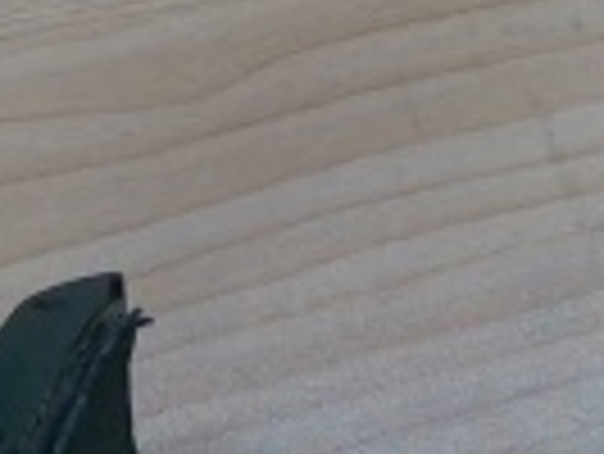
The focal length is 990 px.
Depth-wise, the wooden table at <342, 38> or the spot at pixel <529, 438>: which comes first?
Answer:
spot at pixel <529, 438>
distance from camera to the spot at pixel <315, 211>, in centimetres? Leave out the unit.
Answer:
14.9
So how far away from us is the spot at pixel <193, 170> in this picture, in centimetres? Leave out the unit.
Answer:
15.3
